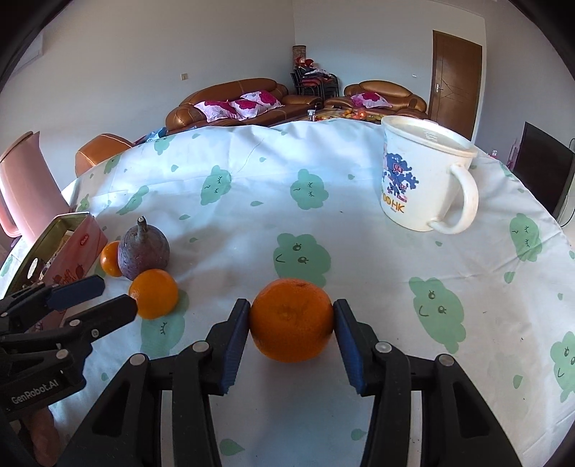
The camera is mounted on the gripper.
Given the spot at pixel (x=353, y=431) and the spot at pixel (x=143, y=108), return the one closer to the camera.
the spot at pixel (x=353, y=431)
Need the farther of the spot at pixel (x=341, y=131) and the spot at pixel (x=190, y=91) from the camera.
the spot at pixel (x=190, y=91)
Tell me how far into the scene the spot at pixel (x=434, y=267) sits, measured from the camera.
6.4 inches
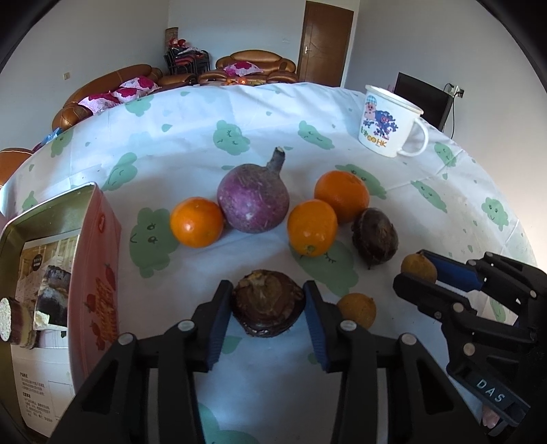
Given the spot at pixel (x=299, y=265) and the spot at pixel (x=198, y=133), return the one closer to the camera.
the spot at pixel (x=299, y=265)
Need the farther of the spot at pixel (x=376, y=327) and the spot at pixel (x=162, y=230) from the camera.
the spot at pixel (x=162, y=230)
Tell me how far into the scene the spot at pixel (x=149, y=179) sits, measured from the camera.
7.5 inches
